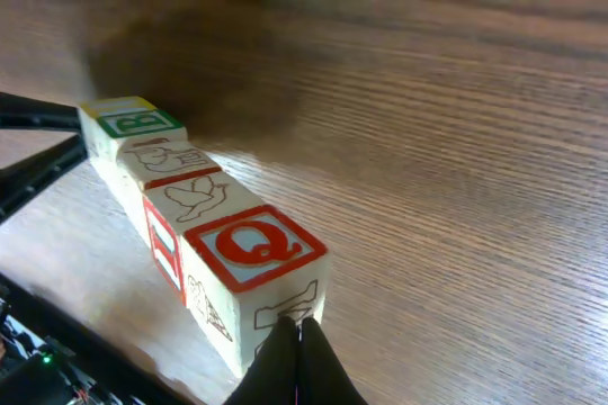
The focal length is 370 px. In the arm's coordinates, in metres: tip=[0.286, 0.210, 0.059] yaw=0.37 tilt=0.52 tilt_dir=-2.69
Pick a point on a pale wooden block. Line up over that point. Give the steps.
Pale wooden block: at (160, 163)
Spot straight below the gripper: (379, 220)
Offset right in the image ≈ -0.069 m
Offset up in the image ≈ 0.026 m
Image right, in the arm's axes = (cos(yaw), sin(yaw)) = (cos(0.37), sin(0.37)) = (0.932, 0.362)
Image up, in the arm's axes = (-sin(yaw), cos(yaw)) = (-0.362, 0.932)
Move = offset right * image right + offset up * image up = -0.069 * (0.932, 0.362) + 0.026 * (-0.362, 0.932) = (-0.074, -0.001) m
Target = tip + move = (0.286, 0.210) + (-0.074, -0.001) = (0.212, 0.209) m
Distance to move = sqrt((-0.074)^2 + (-0.001)^2) = 0.074 m
Lined up to begin with (within 0.02 m)? 0.074 >= 0.02, so no
